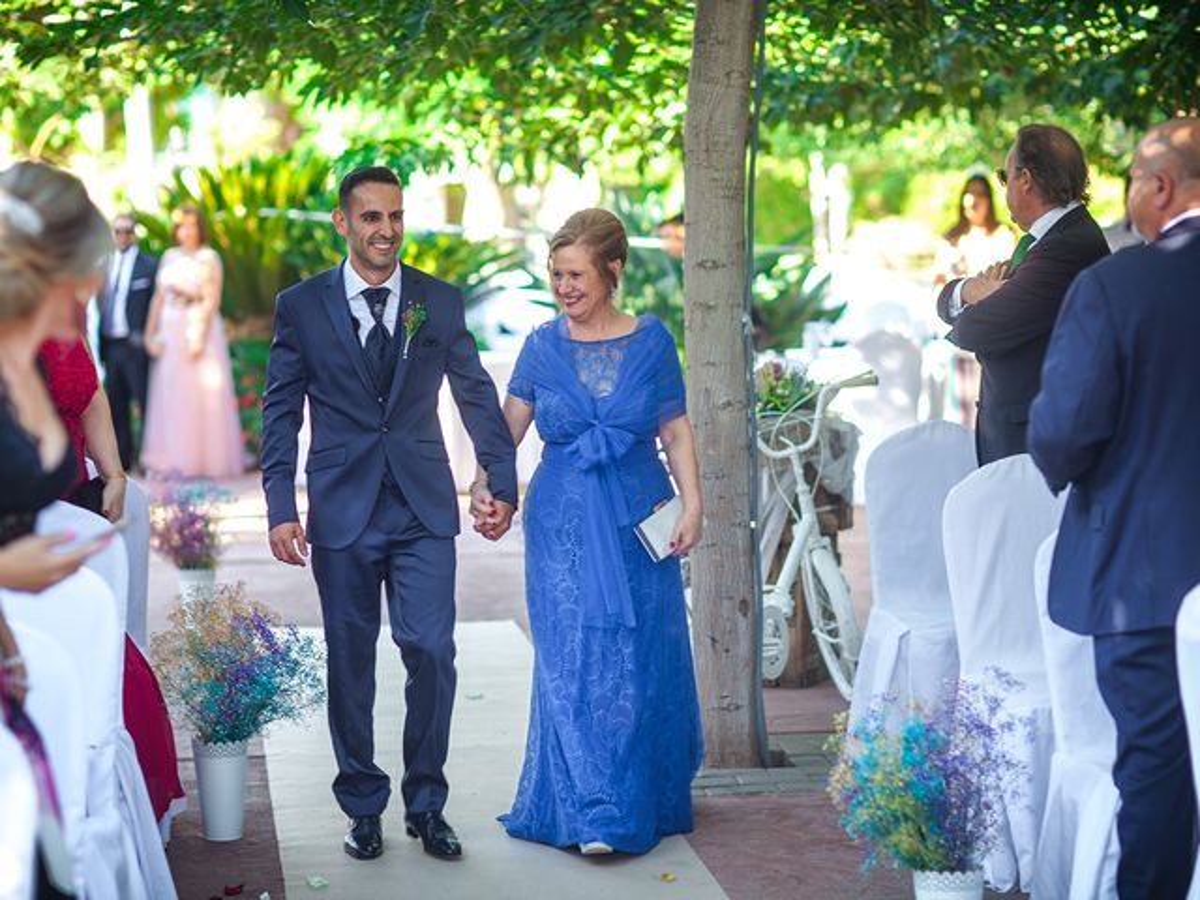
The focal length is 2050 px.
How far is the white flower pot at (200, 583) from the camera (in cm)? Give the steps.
Edge pixels: (179, 585), (215, 585)
Physical span: about 17.2 cm
Apparent span = 215 - 179 = 36 px
Depth = focal length * physical span / apparent span = 2050 * 17.2 / 36 = 979.4 cm
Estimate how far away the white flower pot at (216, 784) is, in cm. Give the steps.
Edge pixels: (219, 743), (219, 842)
Physical span: about 30.8 cm
Apparent span = 842 - 743 = 99 px
Depth = focal length * physical span / apparent span = 2050 * 30.8 / 99 = 637.8 cm
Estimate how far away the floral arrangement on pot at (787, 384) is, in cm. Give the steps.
Edge pixels: (754, 387), (820, 387)
Physical span: about 28.4 cm
Apparent span = 820 - 754 = 66 px
Depth = focal length * physical span / apparent span = 2050 * 28.4 / 66 = 882.1 cm
